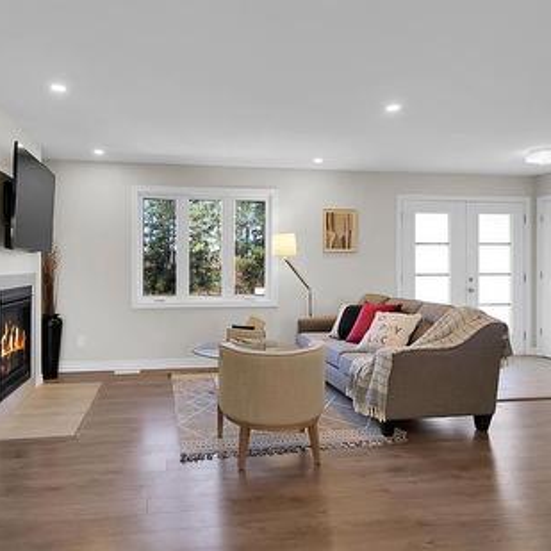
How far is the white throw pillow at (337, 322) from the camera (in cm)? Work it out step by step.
Edge pixels: (344, 303), (333, 337)
Physical size ≈ 40.2 cm
Apparent size = sqrt((344 - 333)^2 + (337 - 303)^2) = 36 px
Focal length ≈ 450 px
Depth = focal length * physical size / apparent size = 450 * 40.2 / 36 = 502.5 cm
